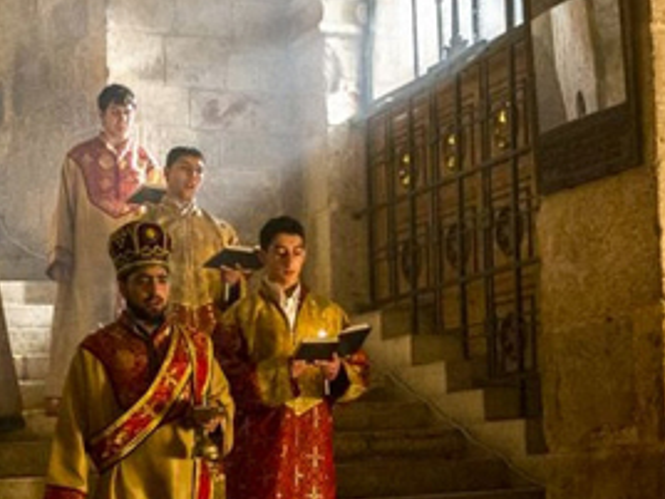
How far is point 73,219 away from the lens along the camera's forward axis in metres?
8.34

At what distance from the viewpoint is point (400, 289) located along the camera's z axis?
32.2 ft

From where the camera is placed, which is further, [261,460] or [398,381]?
[398,381]

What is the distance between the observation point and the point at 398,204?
393 inches

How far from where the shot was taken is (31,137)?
11747mm

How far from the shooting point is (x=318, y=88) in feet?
34.8

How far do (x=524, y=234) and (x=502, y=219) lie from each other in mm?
254

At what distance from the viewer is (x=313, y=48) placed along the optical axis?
1068 cm

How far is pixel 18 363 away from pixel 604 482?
11.9 feet

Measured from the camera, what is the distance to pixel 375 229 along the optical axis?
1024 cm

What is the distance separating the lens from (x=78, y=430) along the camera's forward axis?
539 cm

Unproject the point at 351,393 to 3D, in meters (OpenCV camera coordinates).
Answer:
(0.07, 0.53, 6.14)

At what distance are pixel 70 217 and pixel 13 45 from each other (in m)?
4.10

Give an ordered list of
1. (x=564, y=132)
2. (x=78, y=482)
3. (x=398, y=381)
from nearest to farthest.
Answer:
(x=78, y=482) < (x=564, y=132) < (x=398, y=381)

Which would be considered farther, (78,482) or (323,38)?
(323,38)

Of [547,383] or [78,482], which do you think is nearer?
[78,482]

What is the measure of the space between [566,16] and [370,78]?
3684 millimetres

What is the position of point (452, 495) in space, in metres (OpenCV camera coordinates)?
(0.55, 1.12, 7.60)

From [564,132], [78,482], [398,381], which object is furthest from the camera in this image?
[398,381]

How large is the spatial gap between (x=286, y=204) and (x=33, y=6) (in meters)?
2.52

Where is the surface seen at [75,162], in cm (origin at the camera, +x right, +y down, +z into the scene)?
(-128, -44, 828)

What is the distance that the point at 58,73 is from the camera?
11.4m

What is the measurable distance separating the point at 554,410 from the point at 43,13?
5.90 metres
